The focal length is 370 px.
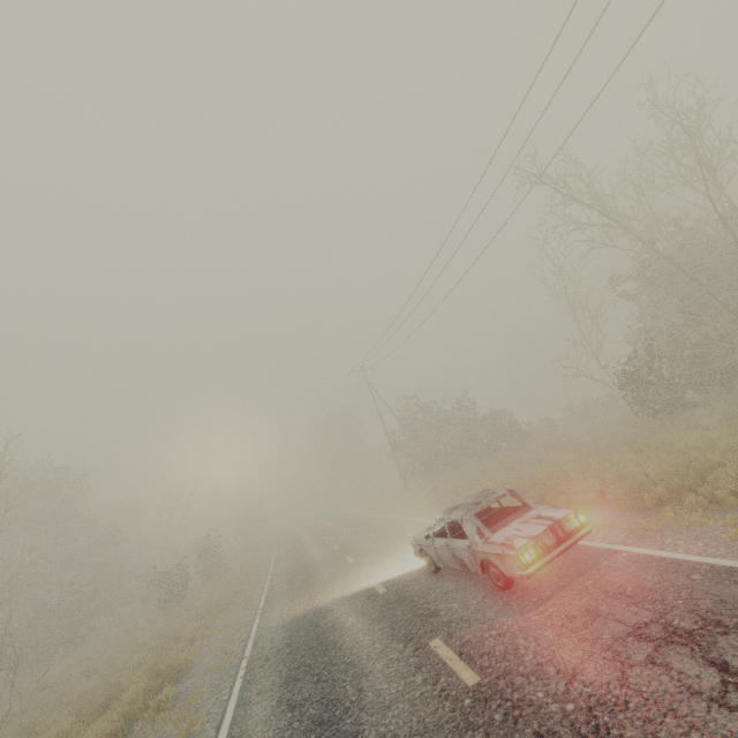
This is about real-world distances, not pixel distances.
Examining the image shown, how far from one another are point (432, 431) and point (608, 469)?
777 inches

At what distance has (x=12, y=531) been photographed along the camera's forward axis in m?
25.8

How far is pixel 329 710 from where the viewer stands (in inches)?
212

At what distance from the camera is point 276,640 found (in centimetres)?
940

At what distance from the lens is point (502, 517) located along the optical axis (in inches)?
324

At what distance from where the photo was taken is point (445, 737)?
3951mm

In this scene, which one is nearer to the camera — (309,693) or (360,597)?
(309,693)

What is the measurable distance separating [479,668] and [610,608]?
1.92m

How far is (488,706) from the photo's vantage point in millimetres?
4102

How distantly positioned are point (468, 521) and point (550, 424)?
22.0 metres

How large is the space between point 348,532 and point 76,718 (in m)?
13.7

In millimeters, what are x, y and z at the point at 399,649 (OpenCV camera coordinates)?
(509, 4673, 6141)

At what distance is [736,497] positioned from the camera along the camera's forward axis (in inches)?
265

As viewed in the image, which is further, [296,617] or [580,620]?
[296,617]

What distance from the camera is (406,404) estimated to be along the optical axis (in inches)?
1356

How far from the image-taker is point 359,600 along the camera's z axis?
9.40 m

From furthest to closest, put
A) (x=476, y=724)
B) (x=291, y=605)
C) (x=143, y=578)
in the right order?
(x=143, y=578) > (x=291, y=605) > (x=476, y=724)

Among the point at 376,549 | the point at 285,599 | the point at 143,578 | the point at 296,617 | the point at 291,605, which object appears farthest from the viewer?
the point at 143,578

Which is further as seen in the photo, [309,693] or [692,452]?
[692,452]
